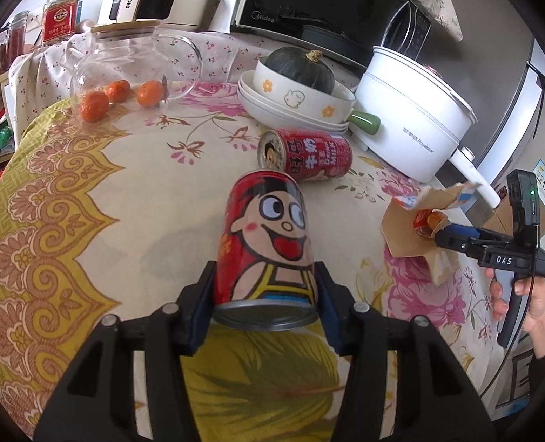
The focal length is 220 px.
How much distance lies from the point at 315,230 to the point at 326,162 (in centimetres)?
6.4

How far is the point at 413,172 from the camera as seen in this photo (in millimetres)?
298

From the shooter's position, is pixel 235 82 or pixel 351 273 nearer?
pixel 351 273

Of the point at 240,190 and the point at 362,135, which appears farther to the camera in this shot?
the point at 362,135

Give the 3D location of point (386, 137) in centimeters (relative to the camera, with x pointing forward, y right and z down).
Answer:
(28.1, 17.7, -12.6)

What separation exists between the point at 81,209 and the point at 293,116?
0.230 metres

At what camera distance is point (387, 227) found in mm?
198

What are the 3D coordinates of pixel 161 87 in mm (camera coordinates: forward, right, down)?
(212, -143, -172)

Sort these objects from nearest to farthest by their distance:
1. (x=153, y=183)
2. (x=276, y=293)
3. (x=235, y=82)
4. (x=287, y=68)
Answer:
(x=276, y=293), (x=153, y=183), (x=287, y=68), (x=235, y=82)

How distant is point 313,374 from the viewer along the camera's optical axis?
103mm

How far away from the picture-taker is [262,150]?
0.198 metres

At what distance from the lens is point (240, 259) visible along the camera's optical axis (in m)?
0.091

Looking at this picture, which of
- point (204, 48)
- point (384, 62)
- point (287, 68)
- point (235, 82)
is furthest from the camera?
point (235, 82)

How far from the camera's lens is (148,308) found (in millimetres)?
99

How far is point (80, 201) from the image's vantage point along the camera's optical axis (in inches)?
4.64

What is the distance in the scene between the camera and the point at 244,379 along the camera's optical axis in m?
0.092

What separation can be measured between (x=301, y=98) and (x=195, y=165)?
0.143 m

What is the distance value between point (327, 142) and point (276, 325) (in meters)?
0.161

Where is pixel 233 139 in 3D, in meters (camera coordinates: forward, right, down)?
(0.227, -0.043, -0.091)

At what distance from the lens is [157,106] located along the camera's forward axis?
0.759 feet

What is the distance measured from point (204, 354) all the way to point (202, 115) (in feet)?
0.853

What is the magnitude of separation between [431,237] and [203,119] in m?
0.306

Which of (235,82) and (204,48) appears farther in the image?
(235,82)
